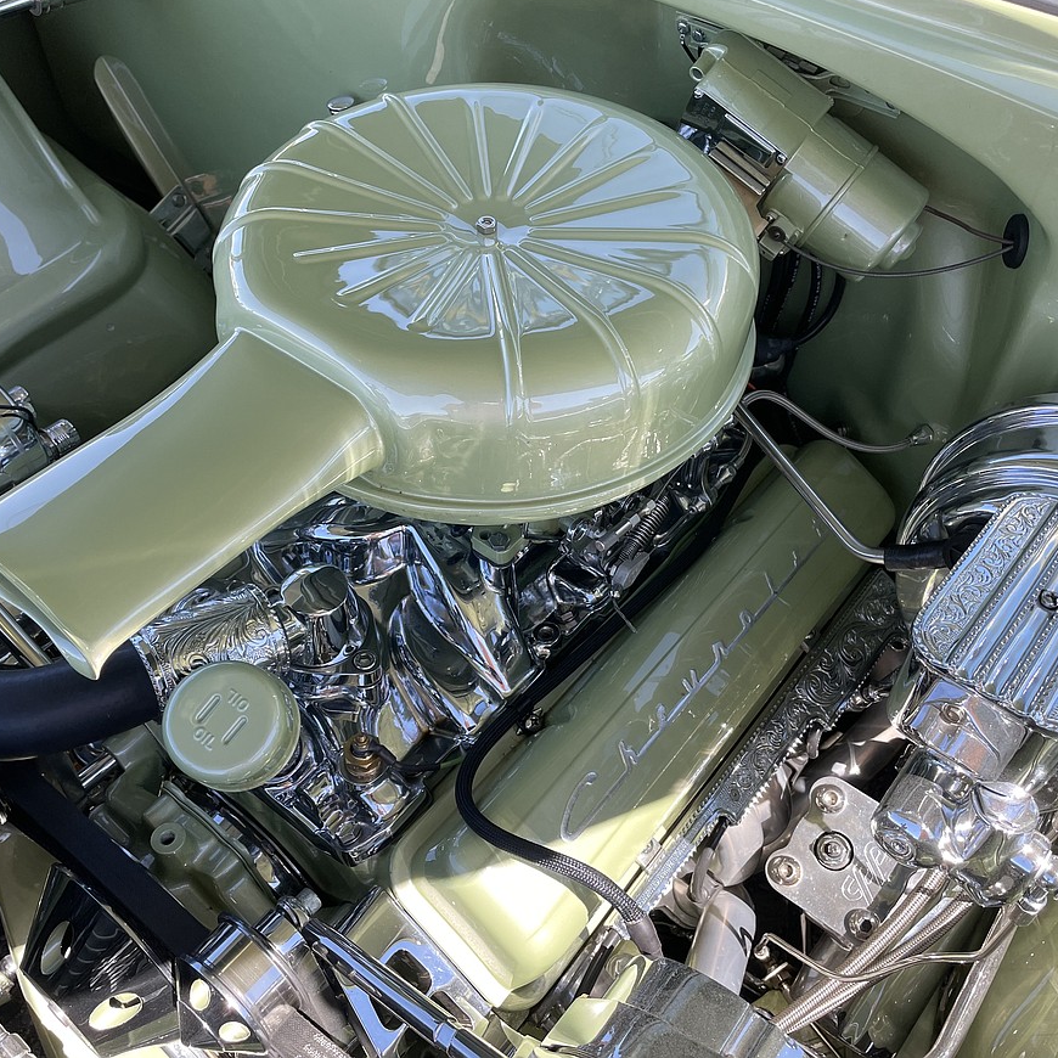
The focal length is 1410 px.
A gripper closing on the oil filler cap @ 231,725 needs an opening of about 9.2 centimeters.
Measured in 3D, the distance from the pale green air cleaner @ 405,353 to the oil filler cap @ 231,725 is 27.6 centimeters.
